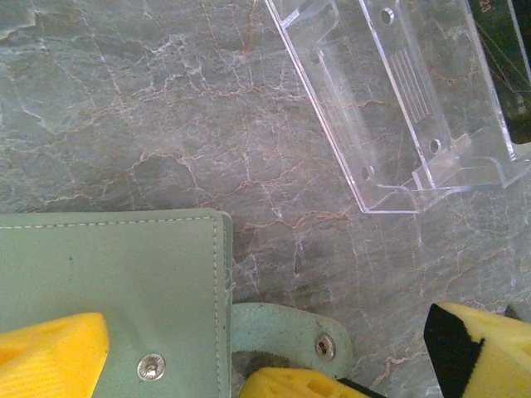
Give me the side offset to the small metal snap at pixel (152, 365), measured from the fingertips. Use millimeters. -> Left 38 mm
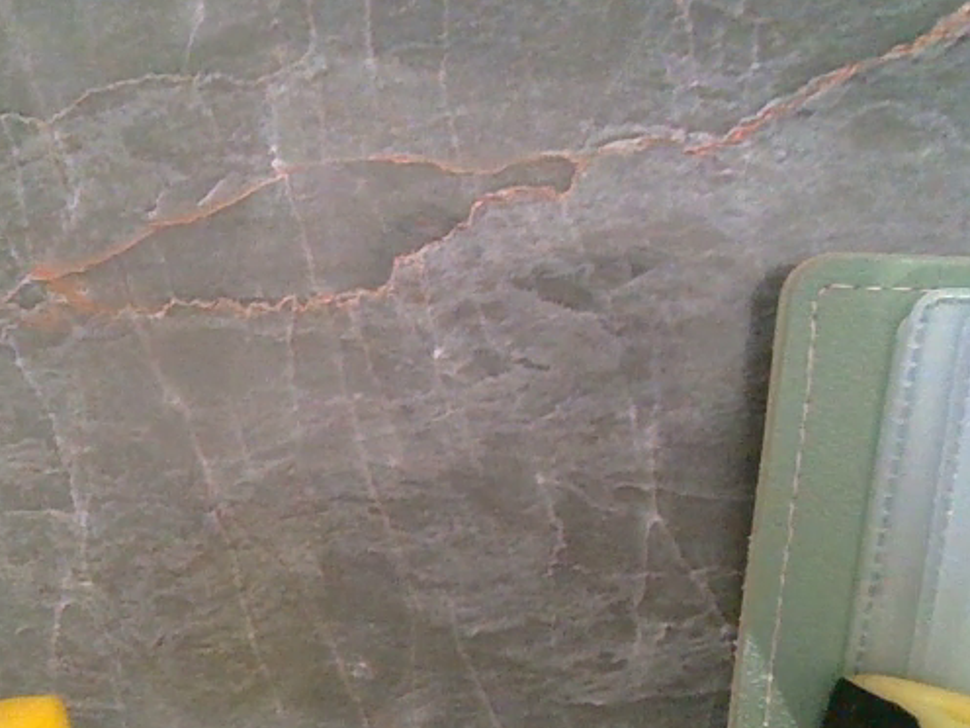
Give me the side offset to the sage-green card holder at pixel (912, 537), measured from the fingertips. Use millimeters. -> Right 56 mm
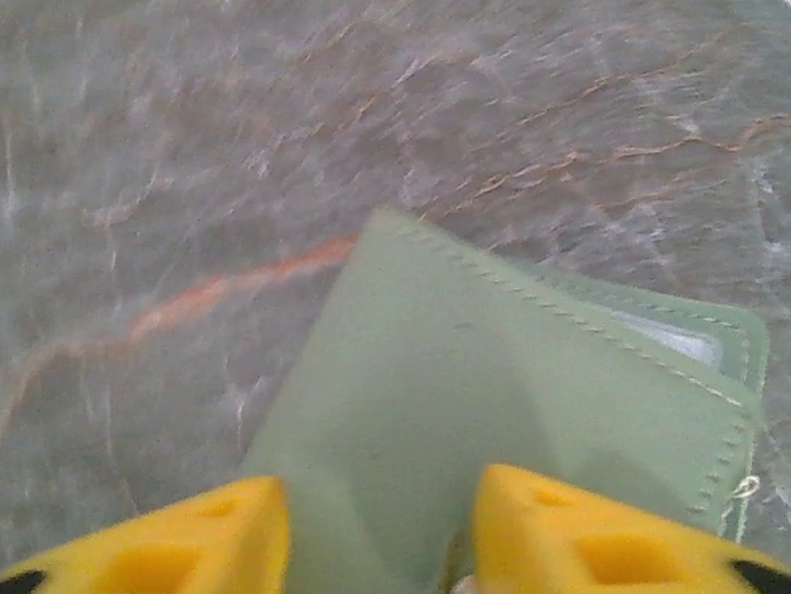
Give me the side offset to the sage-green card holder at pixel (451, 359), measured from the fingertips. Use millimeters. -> Right 13 mm
